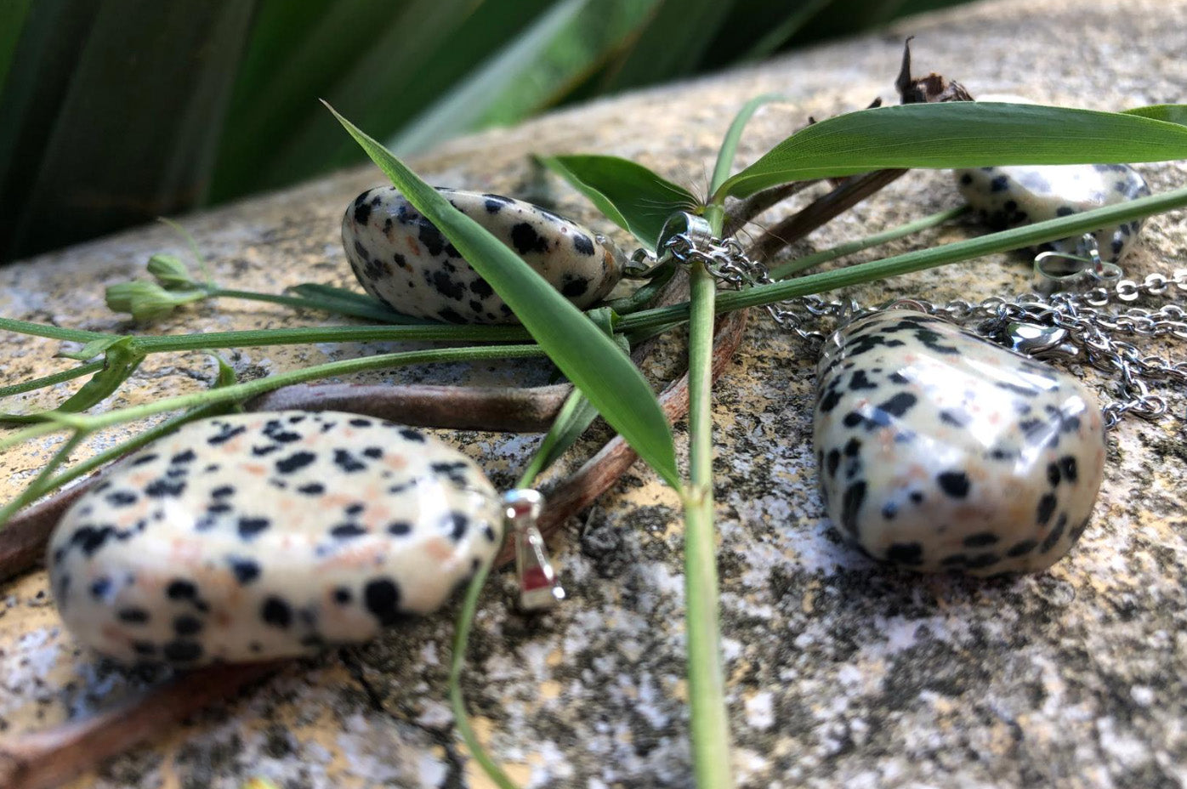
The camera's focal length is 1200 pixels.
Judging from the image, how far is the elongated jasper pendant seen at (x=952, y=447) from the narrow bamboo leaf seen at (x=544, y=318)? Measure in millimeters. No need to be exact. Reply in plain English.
Best guess: 28mm.
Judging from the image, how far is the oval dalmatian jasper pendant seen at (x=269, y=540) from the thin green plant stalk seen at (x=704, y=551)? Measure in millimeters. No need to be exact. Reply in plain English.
Best guess: 26mm.
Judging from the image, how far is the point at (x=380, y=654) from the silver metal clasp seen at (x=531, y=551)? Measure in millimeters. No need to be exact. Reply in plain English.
Best guess: 12mm.
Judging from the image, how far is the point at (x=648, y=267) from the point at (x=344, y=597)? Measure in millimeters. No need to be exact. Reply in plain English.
Best guess: 46mm.
